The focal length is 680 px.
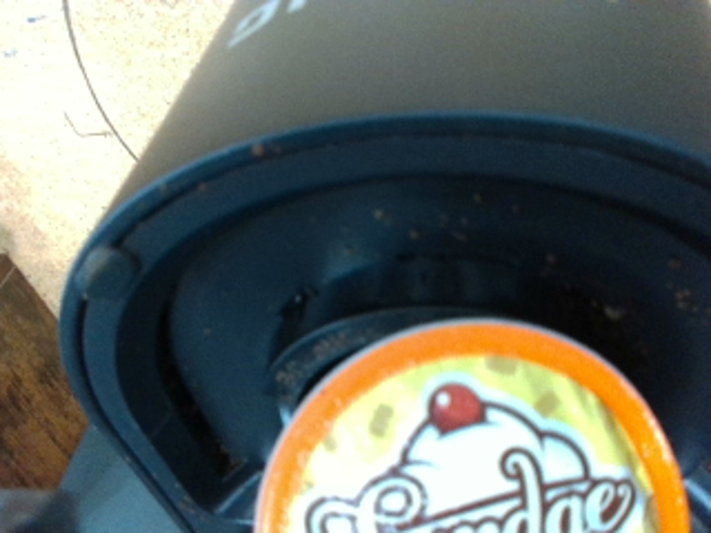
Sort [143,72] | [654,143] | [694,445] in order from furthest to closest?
[143,72] > [694,445] > [654,143]

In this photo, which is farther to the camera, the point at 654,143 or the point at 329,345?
the point at 329,345

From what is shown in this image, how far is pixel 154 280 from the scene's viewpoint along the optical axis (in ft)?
0.308

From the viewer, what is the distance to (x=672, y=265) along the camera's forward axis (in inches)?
3.50

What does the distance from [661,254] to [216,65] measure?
66 millimetres

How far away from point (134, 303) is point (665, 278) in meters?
0.072

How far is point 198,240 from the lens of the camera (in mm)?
90

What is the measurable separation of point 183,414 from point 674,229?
0.290ft

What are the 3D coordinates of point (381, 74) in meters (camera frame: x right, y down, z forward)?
(0.002, -0.021, 0.075)

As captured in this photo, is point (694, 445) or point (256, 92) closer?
point (256, 92)

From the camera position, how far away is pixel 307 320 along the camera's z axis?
99 mm

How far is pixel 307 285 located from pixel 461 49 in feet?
0.136

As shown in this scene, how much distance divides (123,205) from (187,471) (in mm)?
68

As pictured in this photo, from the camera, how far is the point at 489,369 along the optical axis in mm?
81

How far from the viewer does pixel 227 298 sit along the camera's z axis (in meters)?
0.105

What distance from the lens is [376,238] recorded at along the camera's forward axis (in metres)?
0.092

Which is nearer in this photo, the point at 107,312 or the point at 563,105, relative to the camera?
the point at 563,105

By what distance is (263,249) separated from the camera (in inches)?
3.80

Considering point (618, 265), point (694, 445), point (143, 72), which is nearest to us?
point (618, 265)

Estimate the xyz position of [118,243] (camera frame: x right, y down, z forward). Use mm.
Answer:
(-31, -3, 86)

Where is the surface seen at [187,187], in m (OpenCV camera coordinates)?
(-0.021, -0.009, 0.078)

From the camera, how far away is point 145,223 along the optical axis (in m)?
0.083

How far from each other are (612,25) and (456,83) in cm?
2.7
